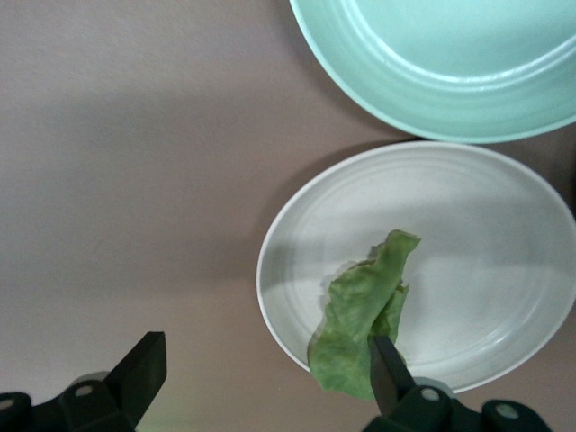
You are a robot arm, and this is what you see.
Input: depth from camera for the point at column 387, row 169
Round it.
Output: 20 cm.
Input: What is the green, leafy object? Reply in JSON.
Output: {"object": "lettuce leaf"}
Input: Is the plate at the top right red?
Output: No, it's mint green
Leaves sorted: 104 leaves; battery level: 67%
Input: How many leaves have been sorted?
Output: 104 leaves
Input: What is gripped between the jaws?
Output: Nothing, the jaws are apart
